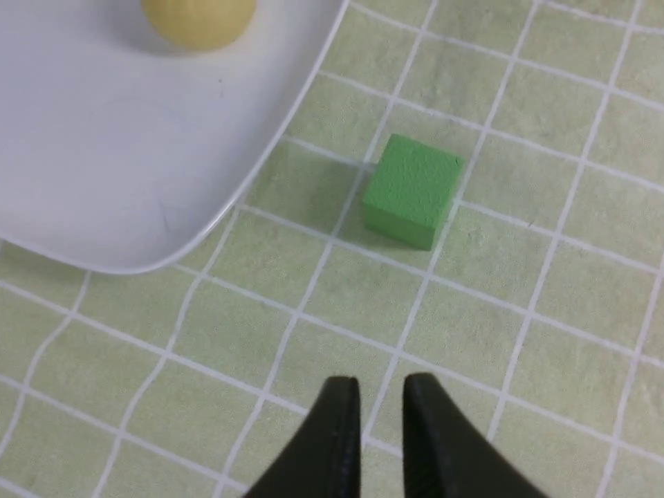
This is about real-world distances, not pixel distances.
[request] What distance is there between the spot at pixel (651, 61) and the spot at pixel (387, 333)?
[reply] 19.1 cm
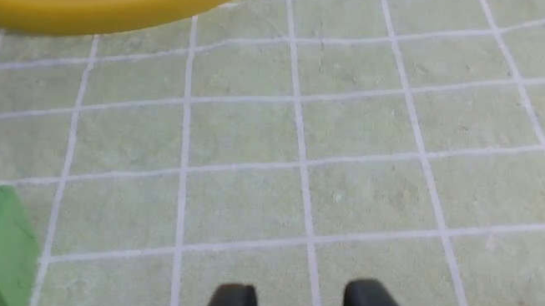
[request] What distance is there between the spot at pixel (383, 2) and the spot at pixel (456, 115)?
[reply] 9.0 cm
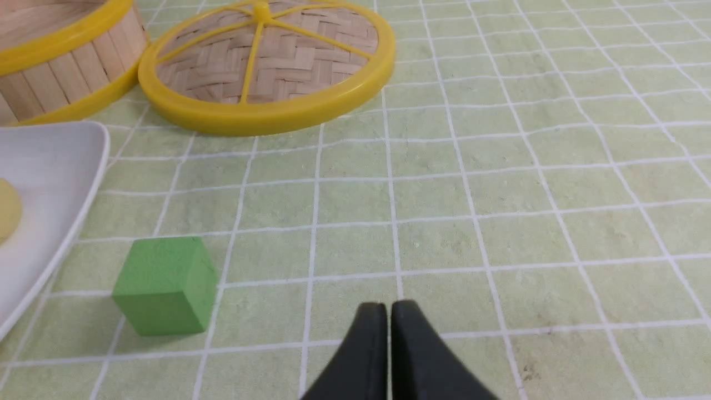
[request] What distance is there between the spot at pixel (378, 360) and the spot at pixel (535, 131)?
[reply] 30.8 cm
